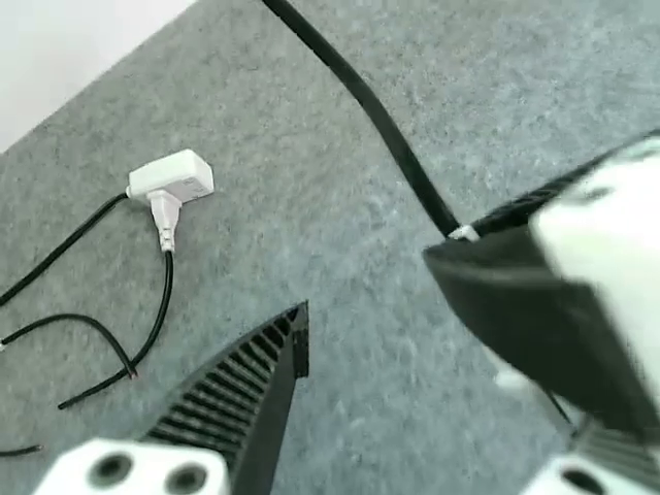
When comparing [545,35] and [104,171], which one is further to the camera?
[104,171]

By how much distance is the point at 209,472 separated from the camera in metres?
0.07

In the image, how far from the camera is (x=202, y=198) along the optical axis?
318 mm

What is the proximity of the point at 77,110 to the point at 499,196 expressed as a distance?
0.34 metres

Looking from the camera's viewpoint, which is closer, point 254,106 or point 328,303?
point 328,303

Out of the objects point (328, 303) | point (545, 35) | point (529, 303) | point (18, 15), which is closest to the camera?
point (529, 303)

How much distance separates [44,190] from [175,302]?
0.16 metres

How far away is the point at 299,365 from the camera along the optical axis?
12.3 centimetres

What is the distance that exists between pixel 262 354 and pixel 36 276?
29.3 cm

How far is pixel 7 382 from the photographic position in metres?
0.30

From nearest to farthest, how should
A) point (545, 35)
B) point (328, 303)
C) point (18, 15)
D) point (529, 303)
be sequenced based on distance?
point (529, 303) < point (328, 303) < point (545, 35) < point (18, 15)

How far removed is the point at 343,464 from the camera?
0.758ft

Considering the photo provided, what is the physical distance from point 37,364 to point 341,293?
0.675 ft

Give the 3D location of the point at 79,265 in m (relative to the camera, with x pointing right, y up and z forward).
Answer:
(-0.173, -0.012, 0.324)

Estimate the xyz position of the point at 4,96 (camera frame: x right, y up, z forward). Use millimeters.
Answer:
(-256, 119, 367)

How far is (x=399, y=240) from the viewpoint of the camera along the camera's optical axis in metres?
0.27

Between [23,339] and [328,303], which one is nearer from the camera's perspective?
[328,303]

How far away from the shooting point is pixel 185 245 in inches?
12.08

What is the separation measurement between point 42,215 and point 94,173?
0.05 meters

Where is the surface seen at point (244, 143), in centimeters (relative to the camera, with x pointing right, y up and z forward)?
(-5.9, 7.3, 32.7)

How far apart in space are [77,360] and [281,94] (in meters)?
0.22

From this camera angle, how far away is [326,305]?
10.40 inches

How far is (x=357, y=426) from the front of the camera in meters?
0.24
